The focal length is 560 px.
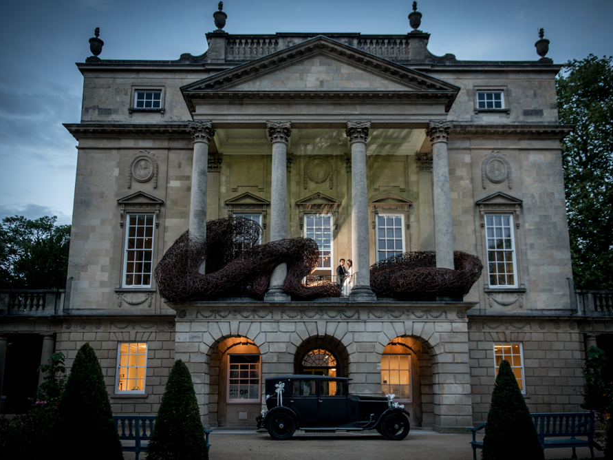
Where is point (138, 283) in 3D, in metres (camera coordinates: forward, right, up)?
(25.22, -7.56, -2.40)

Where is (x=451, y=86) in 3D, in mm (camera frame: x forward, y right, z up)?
(23630, 6140, 6067)

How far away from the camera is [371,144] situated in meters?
27.0

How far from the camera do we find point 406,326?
2166cm

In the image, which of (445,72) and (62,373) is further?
(445,72)

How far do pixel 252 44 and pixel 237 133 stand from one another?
15.5ft

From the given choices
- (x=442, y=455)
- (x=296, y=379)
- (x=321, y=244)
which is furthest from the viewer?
(x=321, y=244)

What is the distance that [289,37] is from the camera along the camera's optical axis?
26660mm

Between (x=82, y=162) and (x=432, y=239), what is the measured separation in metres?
16.7

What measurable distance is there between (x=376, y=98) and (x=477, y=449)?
14.4 m

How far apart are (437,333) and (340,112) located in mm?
9976

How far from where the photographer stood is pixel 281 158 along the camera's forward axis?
2321 centimetres

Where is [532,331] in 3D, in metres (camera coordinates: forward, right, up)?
(24.57, 9.93, -4.46)

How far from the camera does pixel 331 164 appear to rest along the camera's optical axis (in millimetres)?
27308

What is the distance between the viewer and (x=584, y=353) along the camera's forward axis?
24.7 meters

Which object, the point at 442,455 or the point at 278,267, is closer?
the point at 442,455

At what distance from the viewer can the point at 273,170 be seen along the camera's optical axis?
23162 mm

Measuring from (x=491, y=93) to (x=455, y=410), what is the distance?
608 inches

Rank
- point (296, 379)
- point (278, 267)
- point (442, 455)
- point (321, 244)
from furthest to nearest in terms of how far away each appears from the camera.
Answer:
point (321, 244), point (278, 267), point (296, 379), point (442, 455)

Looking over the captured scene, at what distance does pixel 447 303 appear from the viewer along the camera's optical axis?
71.1 feet

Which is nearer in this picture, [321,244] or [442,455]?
[442,455]

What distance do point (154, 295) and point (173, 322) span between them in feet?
5.13

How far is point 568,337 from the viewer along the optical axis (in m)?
24.5
